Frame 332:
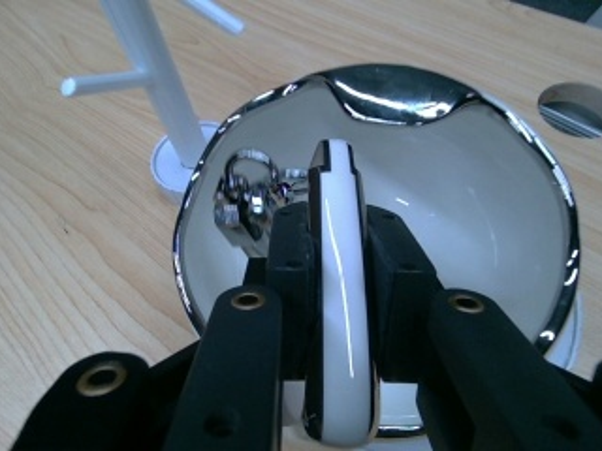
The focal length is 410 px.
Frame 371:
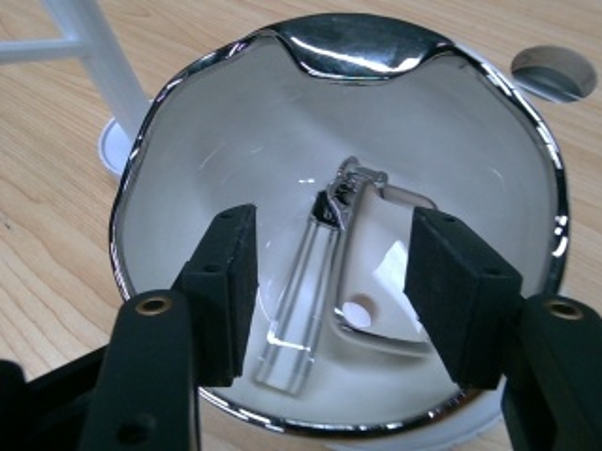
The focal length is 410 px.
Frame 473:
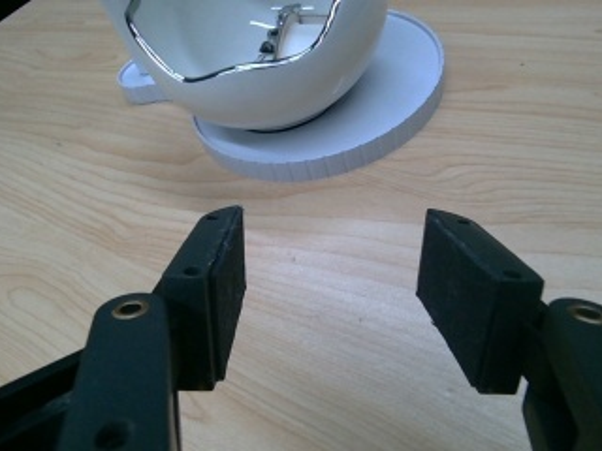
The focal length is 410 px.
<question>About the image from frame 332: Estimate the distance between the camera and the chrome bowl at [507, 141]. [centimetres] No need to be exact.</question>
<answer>13 cm</answer>
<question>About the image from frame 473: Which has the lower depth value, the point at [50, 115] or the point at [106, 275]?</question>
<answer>the point at [106, 275]</answer>
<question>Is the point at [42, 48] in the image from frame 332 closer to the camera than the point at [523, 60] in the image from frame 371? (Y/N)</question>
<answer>N</answer>
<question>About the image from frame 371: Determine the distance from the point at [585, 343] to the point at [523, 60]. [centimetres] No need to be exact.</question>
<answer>26 cm</answer>
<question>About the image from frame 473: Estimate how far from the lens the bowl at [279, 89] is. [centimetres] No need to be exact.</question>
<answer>19 cm</answer>
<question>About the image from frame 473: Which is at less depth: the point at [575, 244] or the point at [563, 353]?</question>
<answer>the point at [563, 353]</answer>
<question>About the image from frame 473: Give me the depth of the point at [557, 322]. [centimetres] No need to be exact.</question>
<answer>7 cm</answer>
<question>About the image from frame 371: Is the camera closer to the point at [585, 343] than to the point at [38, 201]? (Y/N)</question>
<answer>Y</answer>
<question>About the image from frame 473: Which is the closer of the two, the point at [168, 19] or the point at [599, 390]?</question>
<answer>the point at [599, 390]</answer>
